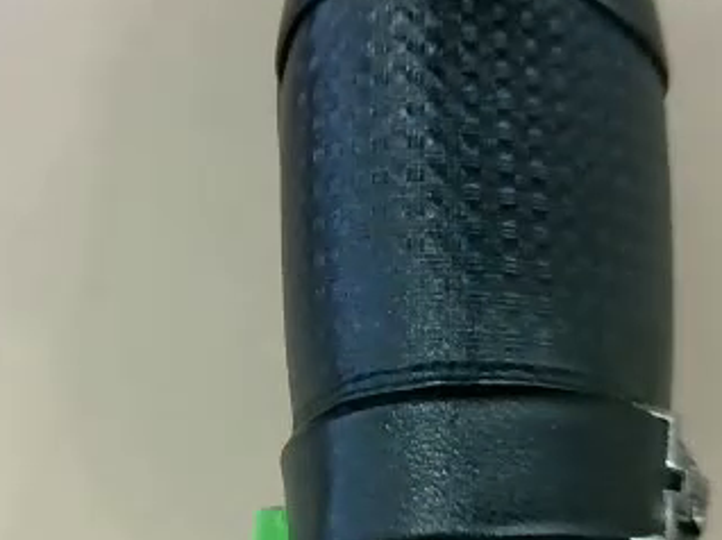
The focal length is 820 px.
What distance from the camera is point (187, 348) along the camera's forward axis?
0.846 feet

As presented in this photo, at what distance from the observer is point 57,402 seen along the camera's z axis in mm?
278

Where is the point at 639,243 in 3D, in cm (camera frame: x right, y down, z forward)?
(4.5, -0.5, 12.7)

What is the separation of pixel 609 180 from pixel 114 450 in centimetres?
20.9

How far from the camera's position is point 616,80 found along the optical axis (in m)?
0.134

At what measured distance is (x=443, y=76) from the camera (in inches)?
4.97

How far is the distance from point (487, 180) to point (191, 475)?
183 mm

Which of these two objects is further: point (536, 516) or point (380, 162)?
point (380, 162)

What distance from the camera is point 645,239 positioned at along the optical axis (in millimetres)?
129

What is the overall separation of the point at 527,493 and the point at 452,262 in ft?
0.114

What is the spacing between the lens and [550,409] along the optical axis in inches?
4.41

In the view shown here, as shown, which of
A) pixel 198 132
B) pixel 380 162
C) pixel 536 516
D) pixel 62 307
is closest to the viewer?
pixel 536 516

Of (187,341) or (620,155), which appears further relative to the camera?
(187,341)

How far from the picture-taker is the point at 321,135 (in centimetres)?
13.2

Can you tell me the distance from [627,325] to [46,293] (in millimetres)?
210

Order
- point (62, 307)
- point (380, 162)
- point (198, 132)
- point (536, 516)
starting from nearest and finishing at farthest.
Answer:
point (536, 516) → point (380, 162) → point (198, 132) → point (62, 307)

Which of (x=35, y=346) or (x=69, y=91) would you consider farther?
(x=35, y=346)

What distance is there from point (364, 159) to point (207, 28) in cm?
12.9

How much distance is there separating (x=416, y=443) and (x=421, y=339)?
0.015 m

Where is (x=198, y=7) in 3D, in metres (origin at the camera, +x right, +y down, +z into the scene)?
(-0.047, -0.079, 0.234)

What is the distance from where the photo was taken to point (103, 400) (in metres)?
0.272

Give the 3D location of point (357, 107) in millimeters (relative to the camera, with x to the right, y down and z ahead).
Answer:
(0, -26, 129)

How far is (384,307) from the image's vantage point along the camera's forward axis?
0.120 m
